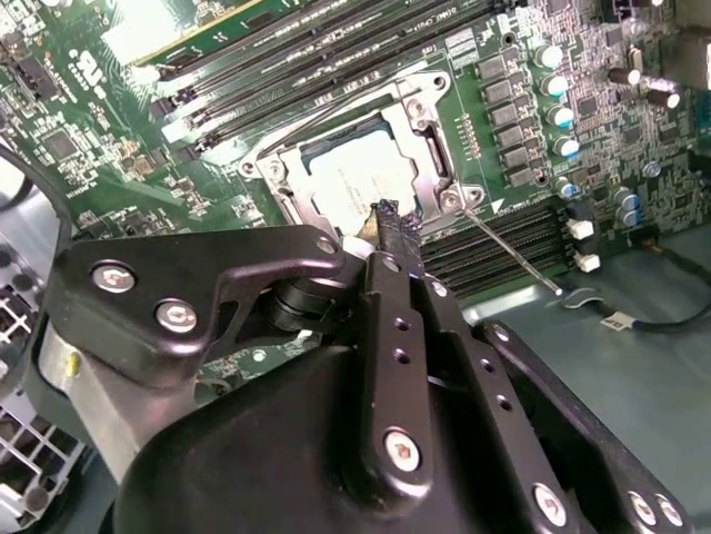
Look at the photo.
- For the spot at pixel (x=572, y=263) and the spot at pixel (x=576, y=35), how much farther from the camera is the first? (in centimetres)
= 3.8
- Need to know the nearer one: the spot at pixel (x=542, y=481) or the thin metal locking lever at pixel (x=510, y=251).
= spot at pixel (x=542, y=481)
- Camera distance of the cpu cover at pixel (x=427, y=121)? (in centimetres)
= 19.4
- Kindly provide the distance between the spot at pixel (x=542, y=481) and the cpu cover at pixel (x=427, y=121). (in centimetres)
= 16.0
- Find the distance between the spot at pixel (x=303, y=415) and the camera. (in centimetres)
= 6.9
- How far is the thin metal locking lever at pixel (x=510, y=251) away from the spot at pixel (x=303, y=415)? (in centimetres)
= 18.1
